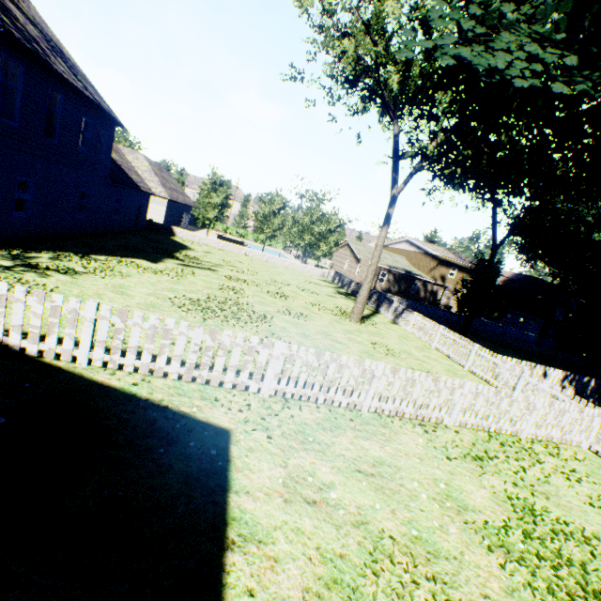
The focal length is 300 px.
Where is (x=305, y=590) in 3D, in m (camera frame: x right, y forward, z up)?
(0.05, 3.15, -3.04)

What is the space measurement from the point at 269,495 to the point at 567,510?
238 inches

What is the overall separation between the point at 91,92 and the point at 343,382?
1973 cm

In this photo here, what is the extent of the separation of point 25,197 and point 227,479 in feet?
48.7

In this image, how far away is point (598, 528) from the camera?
5.59 meters

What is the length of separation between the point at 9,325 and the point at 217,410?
483 centimetres

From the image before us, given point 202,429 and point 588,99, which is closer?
point 202,429

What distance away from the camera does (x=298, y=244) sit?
166ft

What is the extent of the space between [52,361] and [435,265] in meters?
44.2

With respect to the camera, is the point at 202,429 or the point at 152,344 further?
the point at 152,344

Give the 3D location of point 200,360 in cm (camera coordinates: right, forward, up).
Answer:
(-240, 721, -143)

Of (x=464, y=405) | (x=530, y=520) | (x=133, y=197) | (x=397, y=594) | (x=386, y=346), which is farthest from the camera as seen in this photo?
(x=133, y=197)

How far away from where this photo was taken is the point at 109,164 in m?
18.9

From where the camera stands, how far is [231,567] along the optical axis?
10.3 ft

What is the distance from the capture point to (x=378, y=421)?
6.99 metres

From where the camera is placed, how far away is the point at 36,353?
17.9 feet

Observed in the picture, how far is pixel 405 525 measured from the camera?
434cm

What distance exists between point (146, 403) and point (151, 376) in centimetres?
89

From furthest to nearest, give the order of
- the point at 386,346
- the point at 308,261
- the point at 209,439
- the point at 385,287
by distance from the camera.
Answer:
the point at 308,261, the point at 385,287, the point at 386,346, the point at 209,439

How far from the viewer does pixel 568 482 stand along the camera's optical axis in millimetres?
6730

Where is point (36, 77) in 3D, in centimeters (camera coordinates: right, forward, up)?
(-1002, 1139, 845)

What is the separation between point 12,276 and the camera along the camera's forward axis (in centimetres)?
877

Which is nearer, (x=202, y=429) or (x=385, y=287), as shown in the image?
(x=202, y=429)
